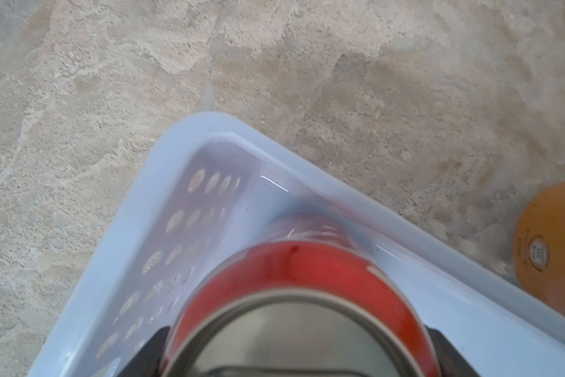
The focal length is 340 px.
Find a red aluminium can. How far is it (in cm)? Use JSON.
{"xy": [298, 348], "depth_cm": 6.5}
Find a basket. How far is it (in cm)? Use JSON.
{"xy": [151, 271], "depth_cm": 11.9}
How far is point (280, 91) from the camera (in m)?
0.190
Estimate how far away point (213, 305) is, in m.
0.067
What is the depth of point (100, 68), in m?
0.199
